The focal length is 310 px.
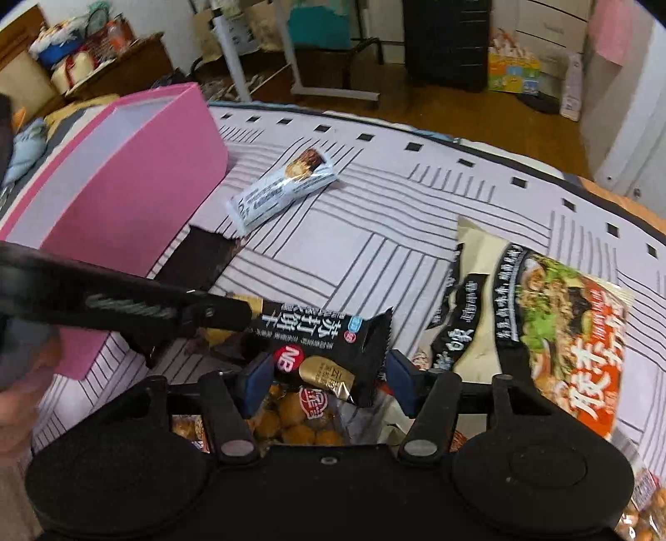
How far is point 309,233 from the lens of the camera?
248mm

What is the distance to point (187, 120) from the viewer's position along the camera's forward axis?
237mm

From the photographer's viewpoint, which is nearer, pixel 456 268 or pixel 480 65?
pixel 456 268

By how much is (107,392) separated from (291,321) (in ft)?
0.620

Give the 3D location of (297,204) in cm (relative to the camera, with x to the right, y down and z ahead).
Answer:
(-2.7, -7.6, 26.8)

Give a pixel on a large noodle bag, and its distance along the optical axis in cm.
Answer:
[554, 329], 13.2 cm

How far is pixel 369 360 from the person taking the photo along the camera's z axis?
0.523 feet

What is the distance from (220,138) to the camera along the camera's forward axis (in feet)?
0.931

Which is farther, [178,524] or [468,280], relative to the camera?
[468,280]

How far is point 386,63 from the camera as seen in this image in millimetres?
1265

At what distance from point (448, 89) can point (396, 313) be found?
1.369m

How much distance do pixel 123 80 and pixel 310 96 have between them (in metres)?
0.811

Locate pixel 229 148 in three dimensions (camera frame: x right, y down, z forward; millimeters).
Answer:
(-121, -172, 338)

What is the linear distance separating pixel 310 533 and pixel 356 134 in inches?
13.71

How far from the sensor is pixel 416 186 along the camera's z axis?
0.846ft

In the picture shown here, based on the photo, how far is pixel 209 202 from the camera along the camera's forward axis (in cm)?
29.4

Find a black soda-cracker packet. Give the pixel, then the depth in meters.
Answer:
(329, 346), 0.169 meters

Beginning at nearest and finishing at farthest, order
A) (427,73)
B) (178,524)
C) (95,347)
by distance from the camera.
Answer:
(178,524)
(95,347)
(427,73)

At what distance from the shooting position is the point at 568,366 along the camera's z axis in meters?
0.121
